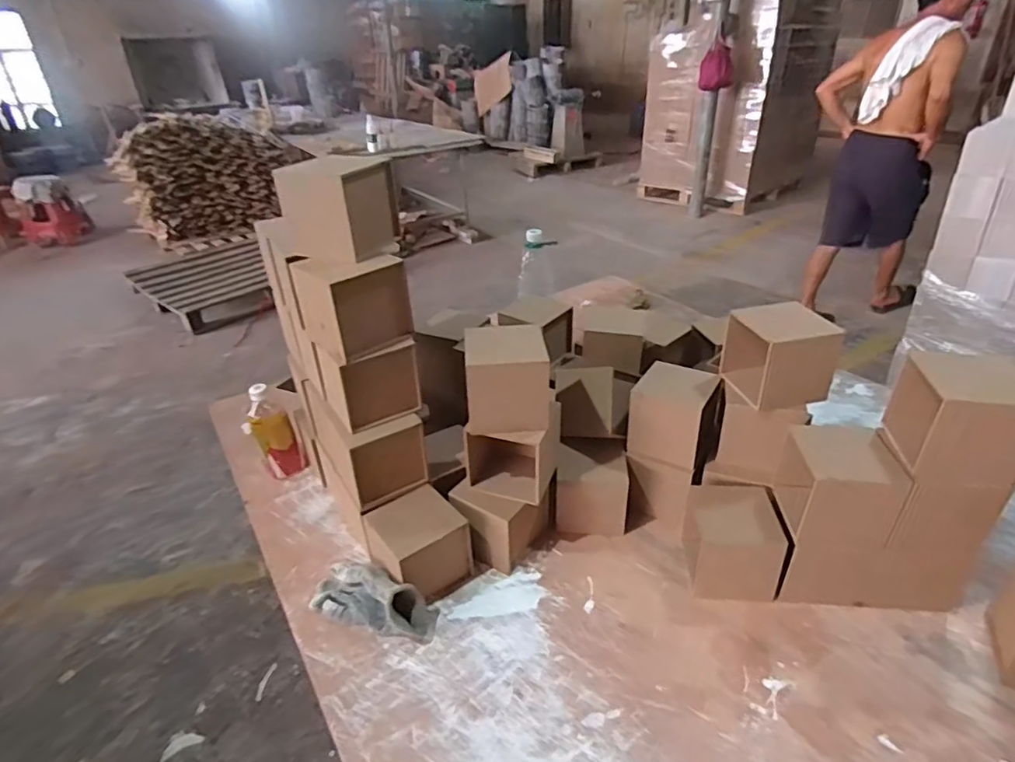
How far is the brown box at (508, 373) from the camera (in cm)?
79.8
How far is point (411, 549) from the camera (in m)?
0.781
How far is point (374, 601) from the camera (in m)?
0.757
